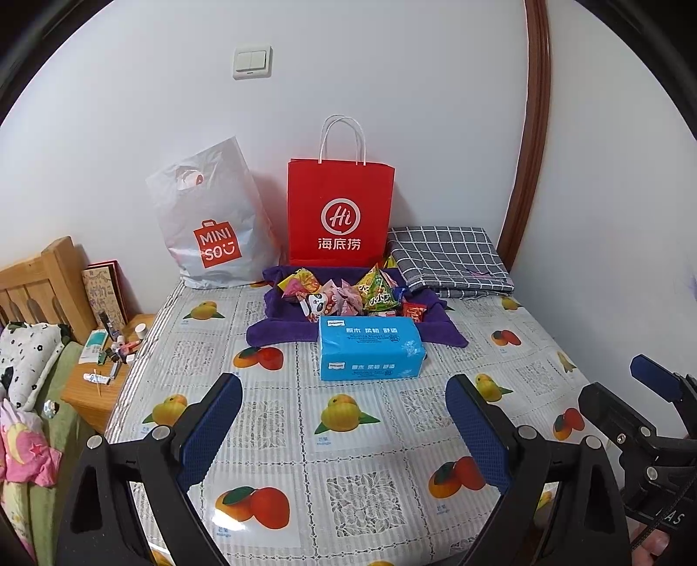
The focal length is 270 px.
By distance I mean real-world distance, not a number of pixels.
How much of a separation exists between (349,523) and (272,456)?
120mm

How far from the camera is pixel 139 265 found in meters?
0.627

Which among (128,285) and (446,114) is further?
(128,285)

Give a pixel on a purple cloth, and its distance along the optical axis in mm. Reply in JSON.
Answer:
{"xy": [279, 338], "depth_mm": 438}

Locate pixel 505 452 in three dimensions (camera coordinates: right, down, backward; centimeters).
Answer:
(4.8, 4.5, -6.0)

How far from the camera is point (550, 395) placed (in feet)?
1.170

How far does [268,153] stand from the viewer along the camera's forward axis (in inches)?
21.22

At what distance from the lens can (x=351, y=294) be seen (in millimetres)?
498

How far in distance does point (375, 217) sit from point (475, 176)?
0.364 metres

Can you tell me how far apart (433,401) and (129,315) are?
3.066 feet

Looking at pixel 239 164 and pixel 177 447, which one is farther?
pixel 239 164

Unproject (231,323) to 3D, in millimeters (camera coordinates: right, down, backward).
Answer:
(-212, 40, -471)

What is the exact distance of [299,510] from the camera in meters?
0.221

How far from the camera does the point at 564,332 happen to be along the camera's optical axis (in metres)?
0.573

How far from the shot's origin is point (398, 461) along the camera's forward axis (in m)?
0.282

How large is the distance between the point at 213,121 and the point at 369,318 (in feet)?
1.846

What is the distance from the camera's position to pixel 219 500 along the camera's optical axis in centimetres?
21.2

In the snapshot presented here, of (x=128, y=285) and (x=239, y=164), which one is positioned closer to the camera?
(x=239, y=164)

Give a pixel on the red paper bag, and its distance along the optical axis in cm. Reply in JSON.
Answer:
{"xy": [340, 214], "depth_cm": 55.1}
